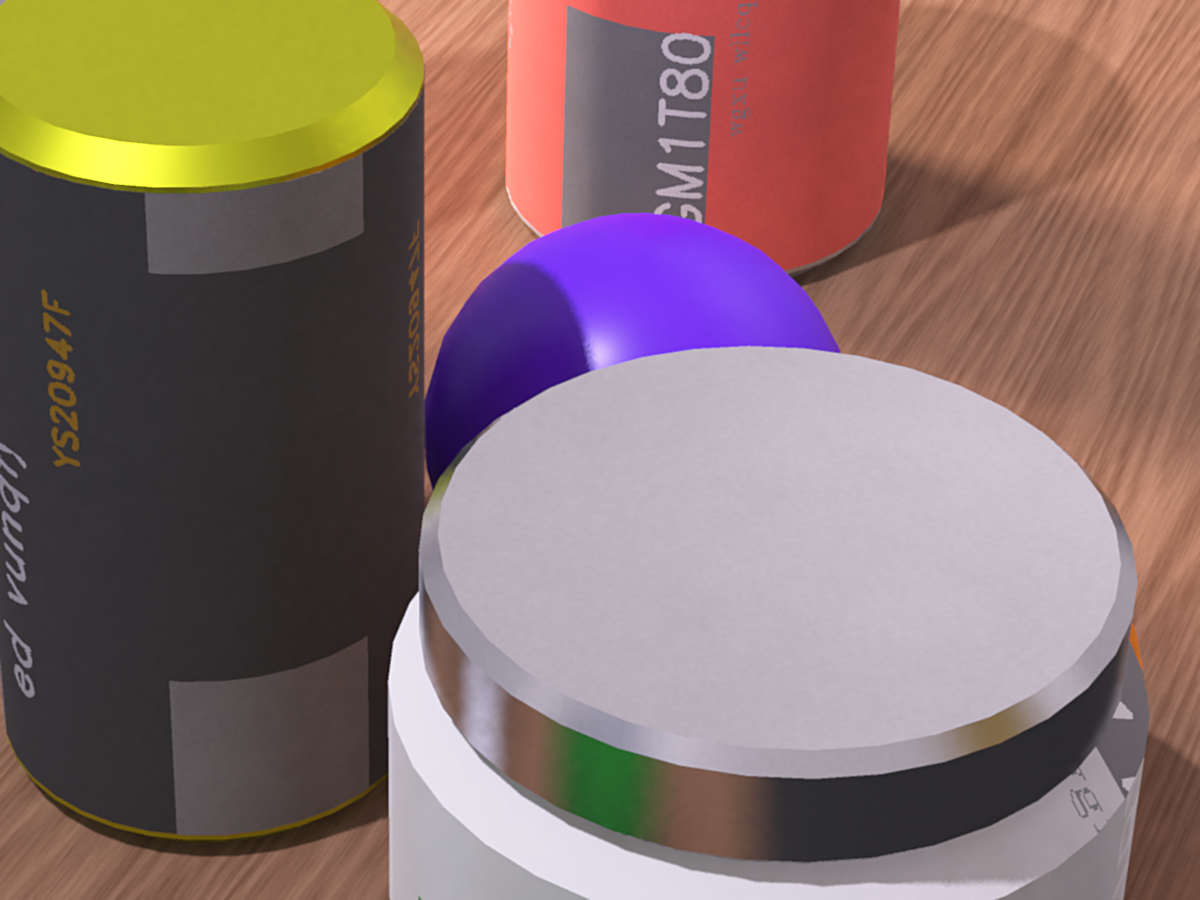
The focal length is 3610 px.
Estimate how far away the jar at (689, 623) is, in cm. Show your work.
Real size ≈ 8.2 cm
Endpoints: (402, 623), (1131, 623)
Size in pixels = 1131 - 402 = 729 px
Distance from the camera = focal length * real size / size in pixels = 3610 * 8.2 / 729 = 40.6 cm
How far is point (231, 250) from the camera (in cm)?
48.6
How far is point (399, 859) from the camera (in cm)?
40.1
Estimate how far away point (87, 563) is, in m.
0.518
